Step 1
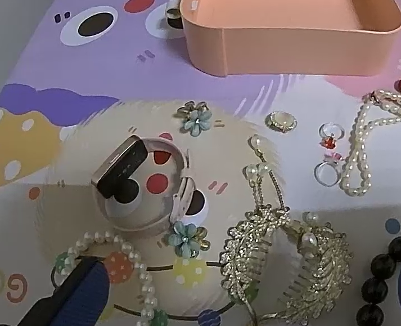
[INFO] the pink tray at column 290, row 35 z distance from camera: 22.8 cm
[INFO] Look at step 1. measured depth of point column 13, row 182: 25.0 cm
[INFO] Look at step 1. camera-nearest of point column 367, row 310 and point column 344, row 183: Point column 367, row 310
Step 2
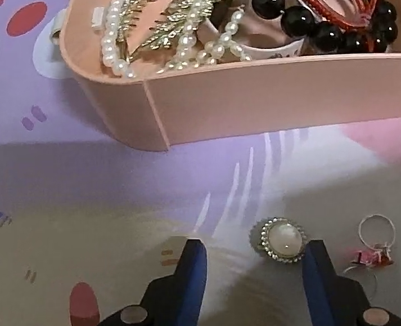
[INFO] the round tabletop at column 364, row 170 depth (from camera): 13.8 cm
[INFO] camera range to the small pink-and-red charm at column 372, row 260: 11.9 cm
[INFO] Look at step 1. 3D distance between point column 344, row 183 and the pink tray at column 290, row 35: 11.0 cm
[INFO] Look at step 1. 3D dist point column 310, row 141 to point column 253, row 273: 9.9 cm
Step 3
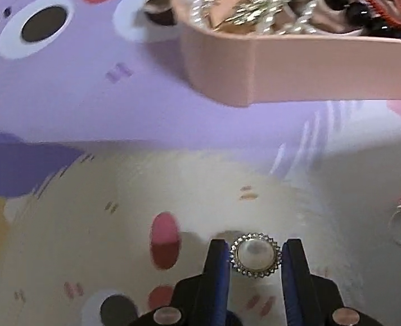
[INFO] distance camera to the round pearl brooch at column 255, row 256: 12.9 cm
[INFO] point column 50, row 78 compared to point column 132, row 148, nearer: Point column 132, row 148
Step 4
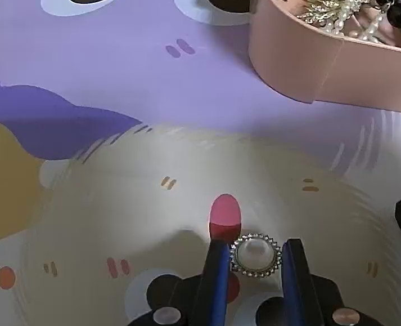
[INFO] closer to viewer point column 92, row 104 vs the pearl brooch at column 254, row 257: The pearl brooch at column 254, row 257
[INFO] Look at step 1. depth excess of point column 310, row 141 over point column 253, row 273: 3.9 cm
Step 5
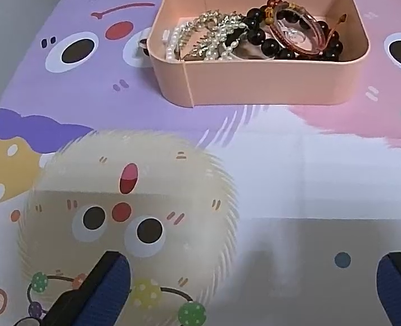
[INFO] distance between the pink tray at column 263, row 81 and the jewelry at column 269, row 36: 5.6 cm
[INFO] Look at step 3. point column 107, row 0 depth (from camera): 22.8 cm
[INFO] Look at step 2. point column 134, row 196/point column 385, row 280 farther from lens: Point column 134, row 196
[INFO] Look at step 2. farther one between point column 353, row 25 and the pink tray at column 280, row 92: Point column 353, row 25
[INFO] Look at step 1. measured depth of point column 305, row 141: 22.9 cm
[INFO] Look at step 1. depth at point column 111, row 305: 19.2 cm
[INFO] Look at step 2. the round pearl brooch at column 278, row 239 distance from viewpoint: 13.0 cm
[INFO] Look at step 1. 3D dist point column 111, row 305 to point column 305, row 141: 16.6 cm
